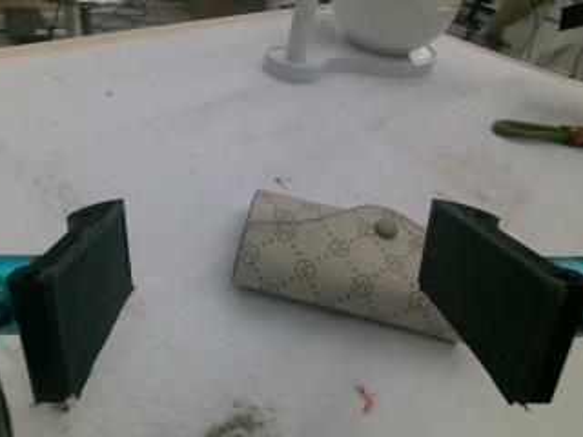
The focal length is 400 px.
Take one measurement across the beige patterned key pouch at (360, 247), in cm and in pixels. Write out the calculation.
True size ~ 5.1 cm
Opposite edges: (344, 310), (371, 206)
Size in the image = sqrt((371 - 344)**2 + (310 - 206)**2) = 107 px
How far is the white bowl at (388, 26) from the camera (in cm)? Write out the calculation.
True size ~ 10.5 cm
Opposite edges: (341, 27), (447, 27)
Size in the image = 447 - 341 = 106 px
Distance from the camera = focal length * true size / size in the image = 400 * 10.5 / 106 = 39.6 cm
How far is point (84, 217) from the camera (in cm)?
9.2
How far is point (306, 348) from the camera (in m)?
0.167
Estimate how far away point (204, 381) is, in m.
0.150
